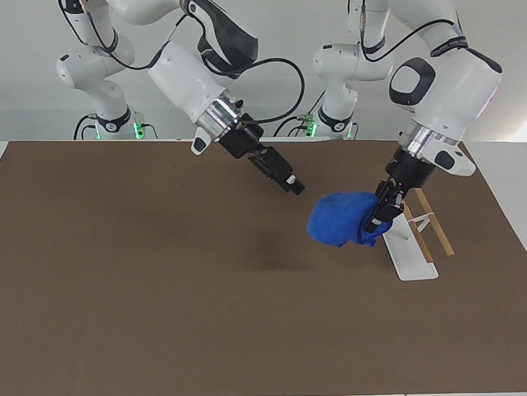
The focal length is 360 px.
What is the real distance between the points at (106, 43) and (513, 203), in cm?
132.8
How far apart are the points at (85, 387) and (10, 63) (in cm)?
151.9
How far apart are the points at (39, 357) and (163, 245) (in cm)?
39.2
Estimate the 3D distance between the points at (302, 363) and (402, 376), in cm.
22.5
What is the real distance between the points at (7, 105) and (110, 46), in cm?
110.1
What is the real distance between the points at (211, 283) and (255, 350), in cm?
20.0
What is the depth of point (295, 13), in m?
1.52
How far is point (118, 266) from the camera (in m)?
0.96
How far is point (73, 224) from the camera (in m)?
1.03
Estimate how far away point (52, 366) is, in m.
0.81
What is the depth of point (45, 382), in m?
0.79
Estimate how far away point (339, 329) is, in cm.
87.4
